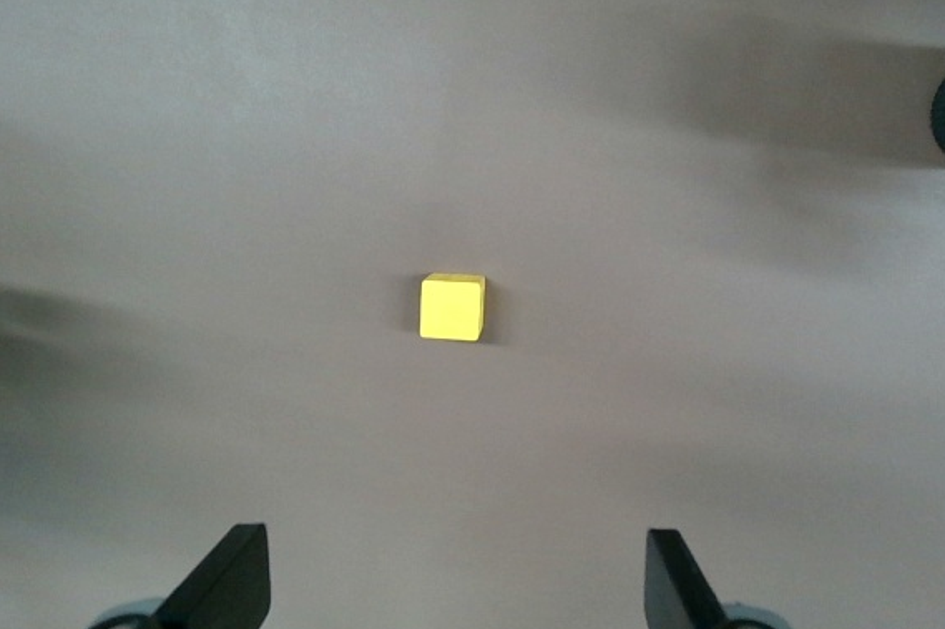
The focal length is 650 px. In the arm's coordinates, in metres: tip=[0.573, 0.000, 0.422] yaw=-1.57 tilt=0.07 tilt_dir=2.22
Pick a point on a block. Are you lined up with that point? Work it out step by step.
Block: at (452, 296)
Going straight down, the gripper lands at: (515, 302)
Gap right in the picture ~ -0.050 m
Gap up in the picture ~ 0.013 m
Picture right, in the arm's axes = (cos(yaw), sin(yaw)) = (cos(-1.57), sin(-1.57)) = (0.001, -1.000)
Picture up, in the arm's axes = (-sin(yaw), cos(yaw)) = (1.000, 0.001)
Move = gap right * picture right + gap up * picture up = -0.050 * (0.001, -1.000) + 0.013 * (1.000, 0.001) = (0.013, 0.050) m
Target = tip + move = (0.573, 0.000) + (0.013, 0.050) = (0.586, 0.050) m
Length of the move = sqrt(0.013**2 + 0.050**2) = 0.052 m
Lined up (within 0.02 m)? 0.052 >= 0.02, so no
